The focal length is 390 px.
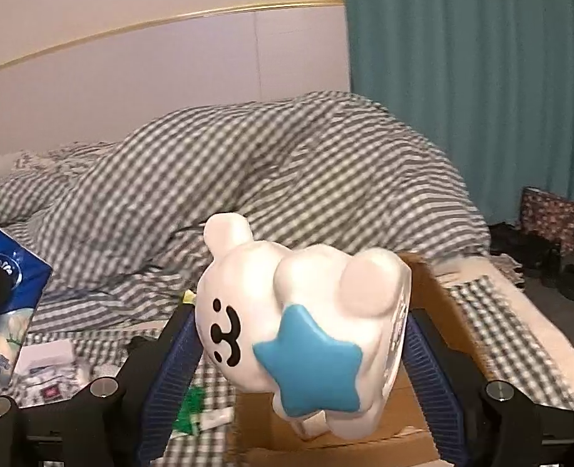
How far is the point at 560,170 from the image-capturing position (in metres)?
1.671

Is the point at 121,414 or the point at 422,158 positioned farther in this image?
the point at 422,158

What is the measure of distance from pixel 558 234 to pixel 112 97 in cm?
210.4

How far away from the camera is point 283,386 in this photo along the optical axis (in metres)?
0.089

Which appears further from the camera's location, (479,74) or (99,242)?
(479,74)

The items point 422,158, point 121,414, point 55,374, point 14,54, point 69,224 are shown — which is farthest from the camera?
point 14,54

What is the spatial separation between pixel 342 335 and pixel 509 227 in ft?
6.546

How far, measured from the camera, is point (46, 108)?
50.09 inches

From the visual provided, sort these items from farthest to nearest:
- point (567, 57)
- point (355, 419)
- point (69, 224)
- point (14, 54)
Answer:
point (567, 57)
point (14, 54)
point (69, 224)
point (355, 419)

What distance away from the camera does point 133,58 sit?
1237mm

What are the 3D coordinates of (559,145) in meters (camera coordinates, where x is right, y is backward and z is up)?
(1.408, -1.599, 0.435)

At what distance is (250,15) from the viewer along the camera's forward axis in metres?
1.211

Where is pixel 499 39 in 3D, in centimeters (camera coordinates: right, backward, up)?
(92.2, -134.0, 83.5)

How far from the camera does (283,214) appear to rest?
0.596 meters

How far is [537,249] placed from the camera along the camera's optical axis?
1542 mm

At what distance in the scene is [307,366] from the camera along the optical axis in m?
0.084

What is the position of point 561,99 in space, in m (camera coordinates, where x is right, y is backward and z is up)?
(1.359, -1.476, 0.644)

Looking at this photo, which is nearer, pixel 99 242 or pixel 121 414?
pixel 121 414

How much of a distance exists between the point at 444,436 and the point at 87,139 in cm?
156.8

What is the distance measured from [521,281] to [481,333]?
1.240 meters

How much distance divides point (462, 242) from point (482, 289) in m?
0.088

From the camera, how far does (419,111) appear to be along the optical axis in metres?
1.464

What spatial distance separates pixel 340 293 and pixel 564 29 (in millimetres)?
2032
